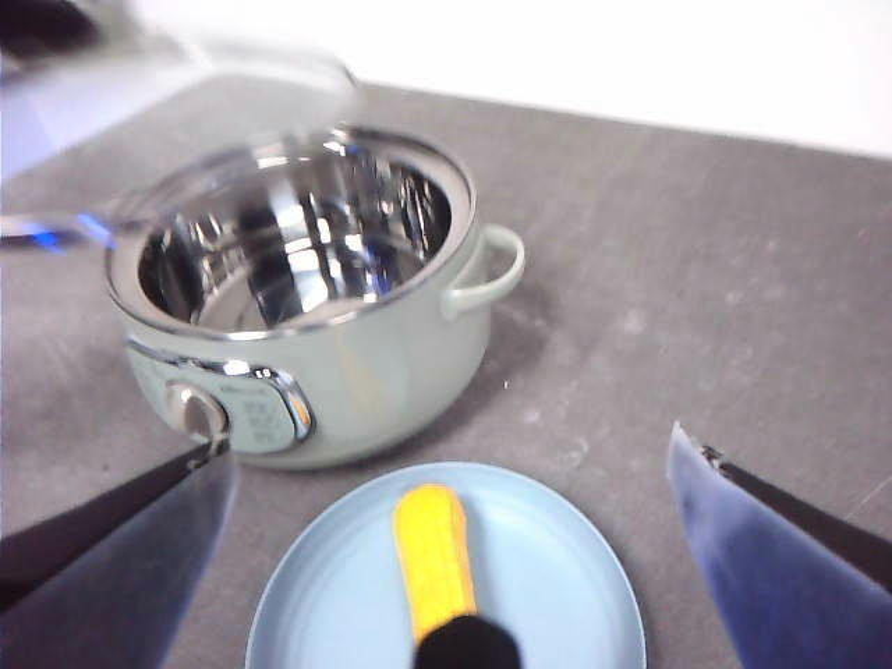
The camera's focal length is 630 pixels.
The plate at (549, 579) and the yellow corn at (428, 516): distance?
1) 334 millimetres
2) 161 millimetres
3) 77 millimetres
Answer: 3) 77 millimetres
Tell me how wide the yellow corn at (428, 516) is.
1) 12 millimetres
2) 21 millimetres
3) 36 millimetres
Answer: 3) 36 millimetres
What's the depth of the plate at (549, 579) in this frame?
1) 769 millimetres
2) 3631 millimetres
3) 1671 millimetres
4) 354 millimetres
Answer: 4) 354 millimetres
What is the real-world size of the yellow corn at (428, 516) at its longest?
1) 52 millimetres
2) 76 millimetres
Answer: 2) 76 millimetres
